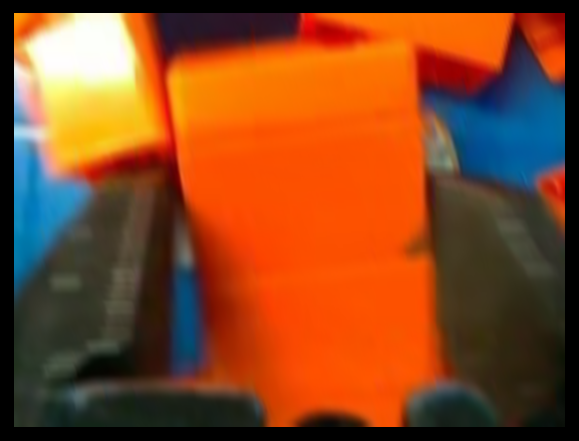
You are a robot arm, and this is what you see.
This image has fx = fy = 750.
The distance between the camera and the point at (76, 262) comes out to 83 millimeters.
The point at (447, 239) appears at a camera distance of 105 millimeters.
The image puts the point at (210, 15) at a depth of 120 millimeters.
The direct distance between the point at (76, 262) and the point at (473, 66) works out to 63 millimeters.
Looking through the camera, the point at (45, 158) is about 118 millimeters away.
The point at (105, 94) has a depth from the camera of 92 millimeters.
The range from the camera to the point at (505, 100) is 121 millimeters.
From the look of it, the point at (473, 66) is 108 millimeters from the camera.
